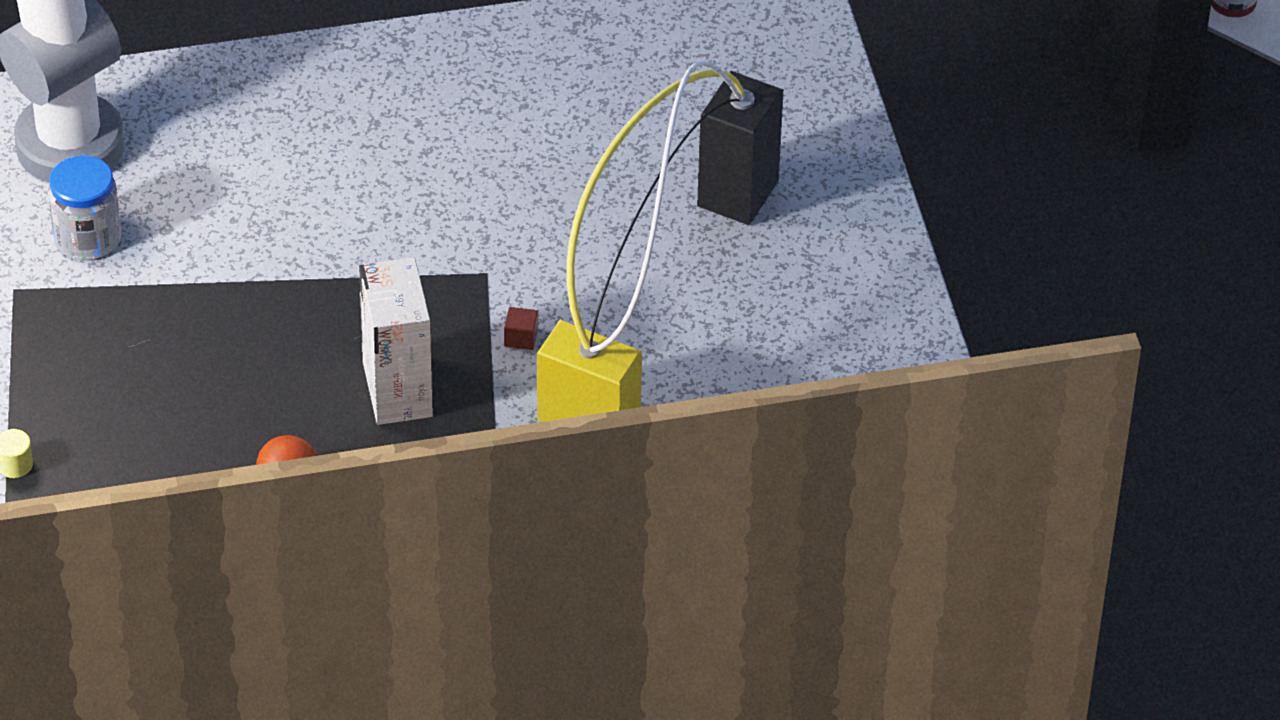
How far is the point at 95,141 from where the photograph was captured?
5311 mm

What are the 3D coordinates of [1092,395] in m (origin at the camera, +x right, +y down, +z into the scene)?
(0.439, 0.034, 4.508)

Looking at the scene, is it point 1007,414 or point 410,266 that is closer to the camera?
point 1007,414

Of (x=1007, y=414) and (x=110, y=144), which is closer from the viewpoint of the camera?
(x=1007, y=414)

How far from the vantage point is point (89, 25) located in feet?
17.06

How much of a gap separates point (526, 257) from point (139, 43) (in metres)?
1.55

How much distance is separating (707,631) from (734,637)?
3.3cm

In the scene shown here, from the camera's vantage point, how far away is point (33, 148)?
530.2 centimetres

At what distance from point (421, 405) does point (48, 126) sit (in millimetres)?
574

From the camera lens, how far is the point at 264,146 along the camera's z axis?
17.581 ft

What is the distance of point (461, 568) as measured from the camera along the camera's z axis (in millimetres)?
4503

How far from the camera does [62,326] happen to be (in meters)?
5.17

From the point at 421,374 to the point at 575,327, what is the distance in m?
0.17

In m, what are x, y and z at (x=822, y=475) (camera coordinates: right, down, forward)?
(0.177, 0.112, 4.513)

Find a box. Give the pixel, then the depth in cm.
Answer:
(396,340), 498.5 cm

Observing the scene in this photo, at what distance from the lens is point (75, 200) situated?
5163 mm

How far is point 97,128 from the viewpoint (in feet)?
17.44

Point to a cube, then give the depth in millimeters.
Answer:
(521,328), 5136 millimeters
